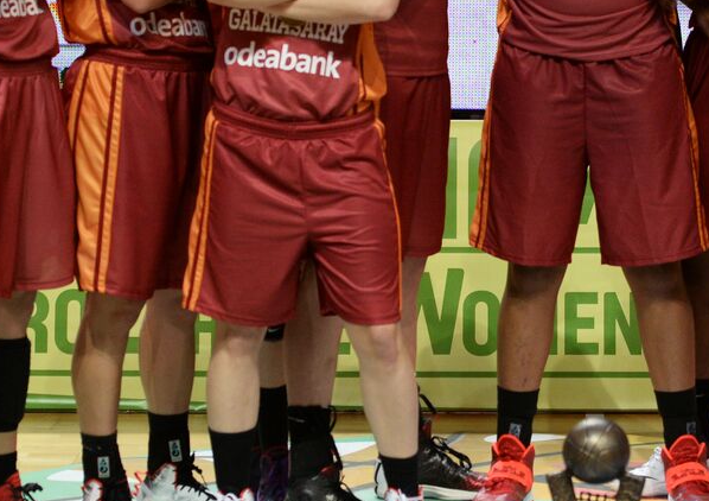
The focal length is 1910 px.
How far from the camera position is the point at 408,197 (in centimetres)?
541

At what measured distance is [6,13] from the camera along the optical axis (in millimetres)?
4826

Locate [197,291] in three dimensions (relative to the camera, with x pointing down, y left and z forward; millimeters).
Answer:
(104, 400, 4887)

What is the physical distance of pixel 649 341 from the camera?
5.40 m

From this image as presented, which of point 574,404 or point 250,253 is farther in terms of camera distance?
point 574,404

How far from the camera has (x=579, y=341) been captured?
23.2ft

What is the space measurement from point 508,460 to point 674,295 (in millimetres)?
682

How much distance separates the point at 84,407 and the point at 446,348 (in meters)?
2.16

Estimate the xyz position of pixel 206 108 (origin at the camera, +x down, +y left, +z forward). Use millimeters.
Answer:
(-382, 397, 5153)

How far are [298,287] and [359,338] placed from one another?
12.4 inches

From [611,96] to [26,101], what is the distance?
1.58 metres

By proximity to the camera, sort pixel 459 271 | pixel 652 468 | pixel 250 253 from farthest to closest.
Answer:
1. pixel 459 271
2. pixel 652 468
3. pixel 250 253

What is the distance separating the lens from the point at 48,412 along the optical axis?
7.24 meters

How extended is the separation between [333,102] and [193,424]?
8.23 ft

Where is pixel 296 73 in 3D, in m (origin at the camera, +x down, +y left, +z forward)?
(-0.44, 0.14, 4.76)

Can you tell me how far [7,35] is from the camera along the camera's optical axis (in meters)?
4.82

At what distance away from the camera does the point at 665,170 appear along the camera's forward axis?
17.2ft

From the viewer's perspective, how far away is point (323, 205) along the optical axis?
478 cm

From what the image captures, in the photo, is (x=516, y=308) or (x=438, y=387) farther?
(x=438, y=387)

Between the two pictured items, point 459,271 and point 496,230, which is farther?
point 459,271

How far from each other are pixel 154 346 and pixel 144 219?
471 mm

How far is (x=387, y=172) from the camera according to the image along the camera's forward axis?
16.0ft

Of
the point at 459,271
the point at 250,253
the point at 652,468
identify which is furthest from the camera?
the point at 459,271
